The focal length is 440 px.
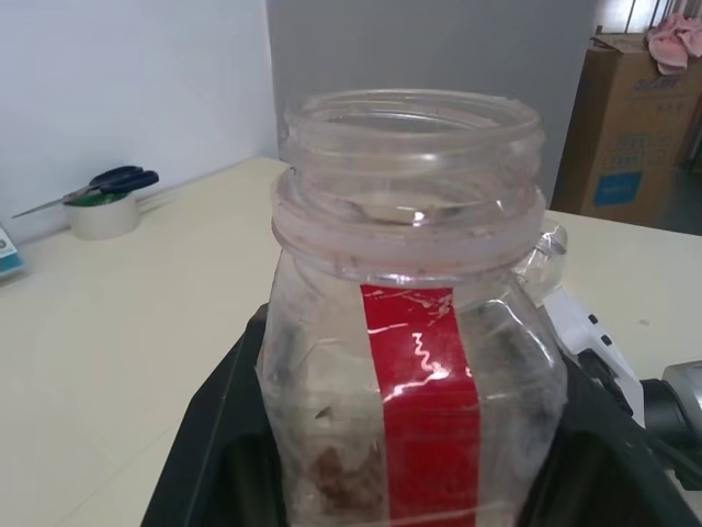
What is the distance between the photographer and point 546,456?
63mm

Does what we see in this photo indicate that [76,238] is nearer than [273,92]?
Yes

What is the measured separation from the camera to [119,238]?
0.545m

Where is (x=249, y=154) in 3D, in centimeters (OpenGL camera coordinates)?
(-20.2, 22.0, -85.6)

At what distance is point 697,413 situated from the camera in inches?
8.63

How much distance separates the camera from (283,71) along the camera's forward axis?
2.746 feet

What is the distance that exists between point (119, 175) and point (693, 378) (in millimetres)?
646

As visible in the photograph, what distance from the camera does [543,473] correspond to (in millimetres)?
64

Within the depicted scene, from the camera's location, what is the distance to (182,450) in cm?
5.9

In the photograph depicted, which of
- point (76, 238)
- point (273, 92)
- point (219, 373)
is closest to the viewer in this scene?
point (219, 373)

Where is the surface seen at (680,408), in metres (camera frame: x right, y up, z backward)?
(0.173, -0.076, -0.223)

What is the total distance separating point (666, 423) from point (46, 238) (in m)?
0.654

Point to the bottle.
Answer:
(411, 328)

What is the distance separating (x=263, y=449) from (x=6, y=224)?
627mm

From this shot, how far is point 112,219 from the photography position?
0.544 meters

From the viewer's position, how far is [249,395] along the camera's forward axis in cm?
6.4

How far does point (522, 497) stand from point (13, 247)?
53.8 centimetres
